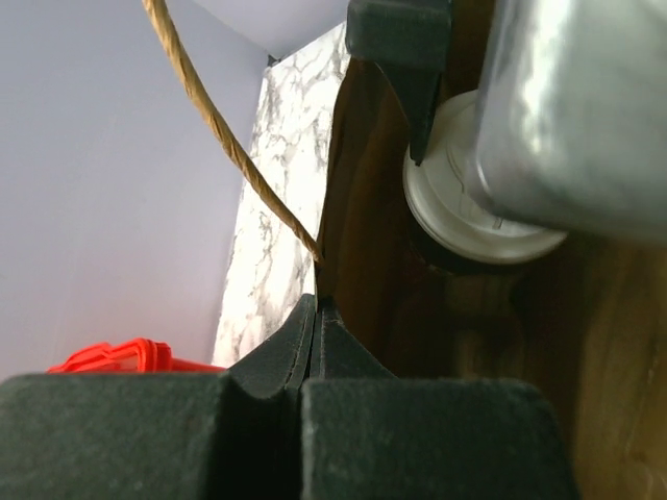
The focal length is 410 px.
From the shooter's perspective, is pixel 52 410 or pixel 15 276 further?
pixel 15 276

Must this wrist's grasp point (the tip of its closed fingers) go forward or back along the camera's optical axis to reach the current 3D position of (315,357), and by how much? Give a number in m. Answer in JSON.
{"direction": "back", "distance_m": 0.059}

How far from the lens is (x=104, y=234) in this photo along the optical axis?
1.966 ft

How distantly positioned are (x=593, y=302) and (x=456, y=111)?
16.2 centimetres

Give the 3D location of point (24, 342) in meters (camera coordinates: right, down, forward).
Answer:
(-0.403, 0.113, 0.521)

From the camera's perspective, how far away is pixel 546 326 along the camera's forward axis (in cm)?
28.2

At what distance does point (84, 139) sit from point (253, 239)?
0.946 ft

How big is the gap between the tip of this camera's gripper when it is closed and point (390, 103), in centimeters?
10.5

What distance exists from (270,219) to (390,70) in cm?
57.8

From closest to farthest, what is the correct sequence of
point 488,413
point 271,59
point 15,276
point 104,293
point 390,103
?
point 488,413 < point 390,103 < point 15,276 < point 104,293 < point 271,59

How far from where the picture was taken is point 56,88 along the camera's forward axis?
1.848 ft

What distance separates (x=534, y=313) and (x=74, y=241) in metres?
0.586

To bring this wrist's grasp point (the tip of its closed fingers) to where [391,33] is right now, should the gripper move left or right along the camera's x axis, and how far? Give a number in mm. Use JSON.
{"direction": "right", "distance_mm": 17}

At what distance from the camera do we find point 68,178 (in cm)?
56.8

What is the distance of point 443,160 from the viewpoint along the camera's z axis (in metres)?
0.191

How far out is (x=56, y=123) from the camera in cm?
56.1

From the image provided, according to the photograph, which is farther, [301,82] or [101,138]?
[301,82]

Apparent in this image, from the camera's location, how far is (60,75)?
0.568 m

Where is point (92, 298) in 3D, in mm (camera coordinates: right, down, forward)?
(-352, 63, 583)

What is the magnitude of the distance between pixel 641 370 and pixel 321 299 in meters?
0.215

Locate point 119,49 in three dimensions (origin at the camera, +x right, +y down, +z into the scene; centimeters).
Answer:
(-33.8, -32.0, 62.9)

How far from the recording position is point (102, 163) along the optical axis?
1.976ft

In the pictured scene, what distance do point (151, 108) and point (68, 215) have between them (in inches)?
8.62

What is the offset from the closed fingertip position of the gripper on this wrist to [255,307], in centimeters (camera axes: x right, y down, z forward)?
(-12.2, 6.5, 50.2)

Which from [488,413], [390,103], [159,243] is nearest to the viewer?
[488,413]

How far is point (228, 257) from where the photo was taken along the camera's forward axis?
0.747m

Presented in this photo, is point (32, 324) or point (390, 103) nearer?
point (390, 103)
